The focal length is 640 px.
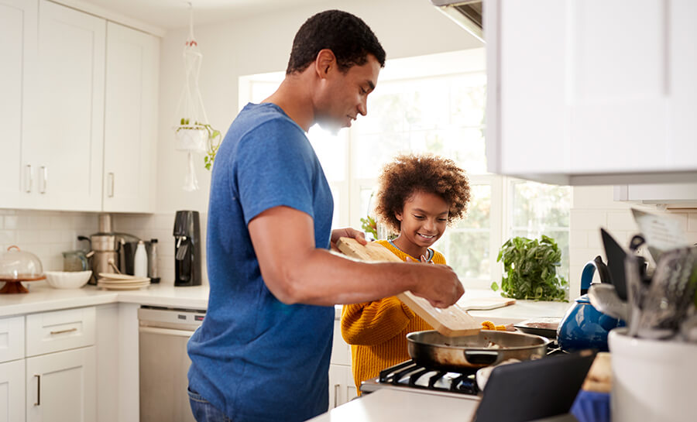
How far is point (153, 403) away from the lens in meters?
3.51

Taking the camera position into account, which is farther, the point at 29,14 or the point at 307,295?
the point at 29,14

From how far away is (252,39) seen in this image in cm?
400

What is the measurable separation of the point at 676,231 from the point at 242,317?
89 centimetres

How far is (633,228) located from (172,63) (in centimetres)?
301

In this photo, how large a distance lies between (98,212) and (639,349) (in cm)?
397

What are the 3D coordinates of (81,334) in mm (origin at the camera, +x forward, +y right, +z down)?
(3350, -1393, 643)

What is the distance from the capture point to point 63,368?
10.7ft

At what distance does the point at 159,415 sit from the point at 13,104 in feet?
6.04

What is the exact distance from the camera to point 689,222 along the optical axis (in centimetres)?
275

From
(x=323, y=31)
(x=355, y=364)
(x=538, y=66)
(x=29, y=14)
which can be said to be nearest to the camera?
(x=538, y=66)

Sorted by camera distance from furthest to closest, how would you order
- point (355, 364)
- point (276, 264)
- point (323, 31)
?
1. point (355, 364)
2. point (323, 31)
3. point (276, 264)

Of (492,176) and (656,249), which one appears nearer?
(656,249)

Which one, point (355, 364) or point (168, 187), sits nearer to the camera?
point (355, 364)

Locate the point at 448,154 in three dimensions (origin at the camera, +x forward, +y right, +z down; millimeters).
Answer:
(3875, 601, -341)

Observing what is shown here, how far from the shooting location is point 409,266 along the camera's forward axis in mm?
1269

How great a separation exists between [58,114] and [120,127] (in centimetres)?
45

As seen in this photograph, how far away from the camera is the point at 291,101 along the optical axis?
1.48 meters

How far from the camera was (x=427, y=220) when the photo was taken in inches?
87.1

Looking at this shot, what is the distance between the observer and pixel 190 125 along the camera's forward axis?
13.7ft

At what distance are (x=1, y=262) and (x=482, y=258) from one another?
2670 millimetres

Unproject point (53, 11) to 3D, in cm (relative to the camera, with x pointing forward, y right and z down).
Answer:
(360, -166, -112)

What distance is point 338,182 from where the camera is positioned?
4141 millimetres
